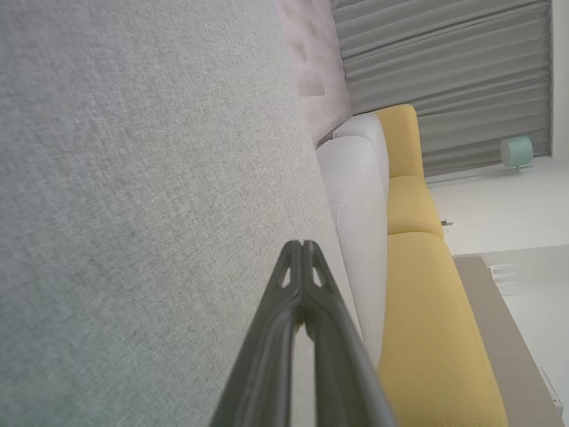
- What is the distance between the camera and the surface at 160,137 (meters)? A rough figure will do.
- around 0.15 m
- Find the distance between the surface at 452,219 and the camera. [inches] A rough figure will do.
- around 90 in
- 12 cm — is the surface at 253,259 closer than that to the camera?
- nope
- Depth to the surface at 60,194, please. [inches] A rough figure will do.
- around 4 in
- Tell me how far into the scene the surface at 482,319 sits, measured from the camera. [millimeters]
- around 1286 mm
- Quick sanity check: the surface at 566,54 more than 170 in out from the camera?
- nope
